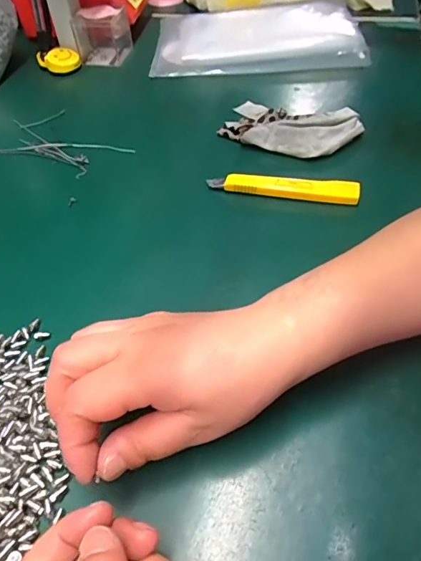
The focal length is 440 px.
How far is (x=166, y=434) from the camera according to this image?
0.710 feet

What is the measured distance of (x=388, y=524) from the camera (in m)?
0.223

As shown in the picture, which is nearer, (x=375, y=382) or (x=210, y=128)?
(x=375, y=382)

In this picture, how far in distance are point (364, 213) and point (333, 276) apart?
5.61 inches

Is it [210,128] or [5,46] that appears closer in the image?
[210,128]

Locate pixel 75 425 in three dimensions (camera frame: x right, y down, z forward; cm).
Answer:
(-6.3, 6.8, 20.7)

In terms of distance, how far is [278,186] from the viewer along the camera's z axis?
1.244ft

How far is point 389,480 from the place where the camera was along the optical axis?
0.775ft

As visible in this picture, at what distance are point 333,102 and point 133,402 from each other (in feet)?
1.350

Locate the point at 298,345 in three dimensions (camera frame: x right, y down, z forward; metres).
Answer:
(0.046, 0.034, 0.230)

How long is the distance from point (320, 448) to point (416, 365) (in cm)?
8.2

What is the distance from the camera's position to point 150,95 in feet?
1.662

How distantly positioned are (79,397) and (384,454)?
166 mm

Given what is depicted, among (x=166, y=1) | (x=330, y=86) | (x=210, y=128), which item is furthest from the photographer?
(x=166, y=1)

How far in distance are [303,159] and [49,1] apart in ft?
1.299

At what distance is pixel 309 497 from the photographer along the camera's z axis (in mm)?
234

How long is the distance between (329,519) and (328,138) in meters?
0.320

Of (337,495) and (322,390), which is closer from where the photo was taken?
(337,495)

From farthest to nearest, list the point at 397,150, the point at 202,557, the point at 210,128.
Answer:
the point at 210,128 → the point at 397,150 → the point at 202,557

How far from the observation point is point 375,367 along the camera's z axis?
10.92 inches

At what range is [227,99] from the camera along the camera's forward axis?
0.507m

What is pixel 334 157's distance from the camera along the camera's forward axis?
40.8cm

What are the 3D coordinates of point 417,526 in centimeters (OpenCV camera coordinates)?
(10.2, 12.1, 22.2)
